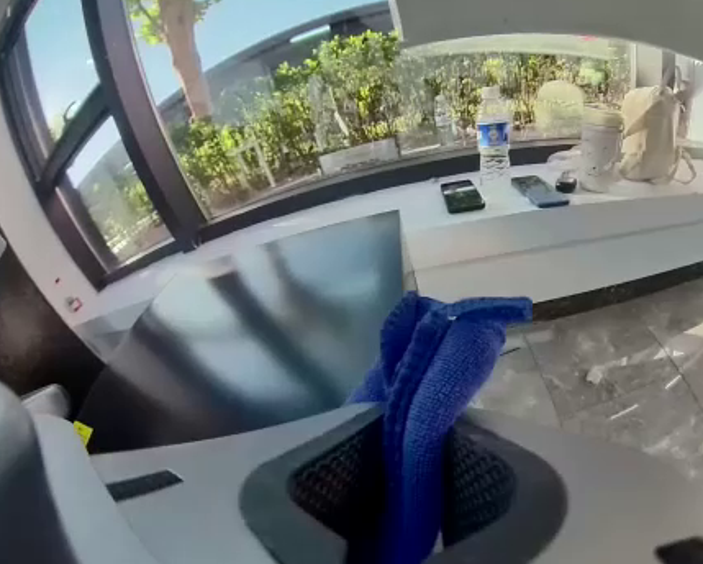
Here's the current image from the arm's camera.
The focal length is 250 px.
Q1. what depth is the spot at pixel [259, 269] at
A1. approx. 324 millimeters

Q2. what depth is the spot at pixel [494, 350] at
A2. approx. 80 millimeters

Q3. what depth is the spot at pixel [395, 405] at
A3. approx. 89 millimeters

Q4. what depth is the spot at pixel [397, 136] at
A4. approx. 685 millimeters

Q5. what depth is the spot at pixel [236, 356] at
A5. approx. 215 millimeters

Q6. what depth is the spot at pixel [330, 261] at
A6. approx. 279 millimeters

